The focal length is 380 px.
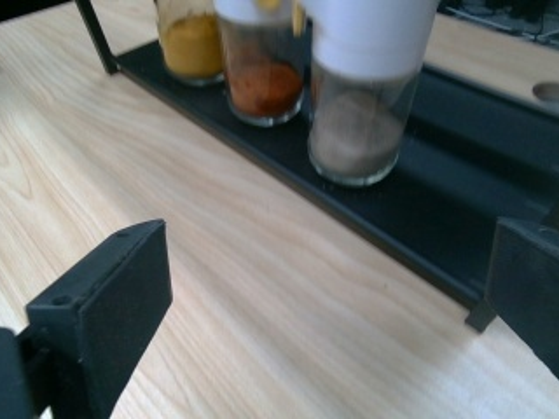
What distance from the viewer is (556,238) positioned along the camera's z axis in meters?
0.08

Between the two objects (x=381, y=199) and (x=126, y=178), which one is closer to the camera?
(x=381, y=199)

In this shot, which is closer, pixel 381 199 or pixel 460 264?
pixel 460 264

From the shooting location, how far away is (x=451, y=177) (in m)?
0.25

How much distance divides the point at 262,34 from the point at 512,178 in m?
0.19

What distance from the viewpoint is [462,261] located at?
0.21 metres

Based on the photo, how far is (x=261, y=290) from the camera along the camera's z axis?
0.22 m

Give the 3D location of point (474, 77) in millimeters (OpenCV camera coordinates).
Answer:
(191, -129, 363)

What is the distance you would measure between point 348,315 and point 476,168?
5.54 inches

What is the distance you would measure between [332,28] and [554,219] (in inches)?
4.88

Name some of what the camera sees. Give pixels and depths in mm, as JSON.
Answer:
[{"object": "yellow jar", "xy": [187, 44], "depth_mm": 307}, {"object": "red-brown jar", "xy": [262, 74], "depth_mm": 258}, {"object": "beige jar", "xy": [364, 105], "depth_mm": 202}]

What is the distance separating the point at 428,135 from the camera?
0.28 meters

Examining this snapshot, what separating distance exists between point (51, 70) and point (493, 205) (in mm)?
425

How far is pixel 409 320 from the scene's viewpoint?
20.4 cm

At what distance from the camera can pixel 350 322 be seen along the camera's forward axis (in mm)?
204

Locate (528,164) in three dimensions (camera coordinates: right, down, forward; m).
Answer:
(0.175, -0.031, 0.259)

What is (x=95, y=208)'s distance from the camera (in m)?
0.27

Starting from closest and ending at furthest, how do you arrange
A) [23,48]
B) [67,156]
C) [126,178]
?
[126,178]
[67,156]
[23,48]
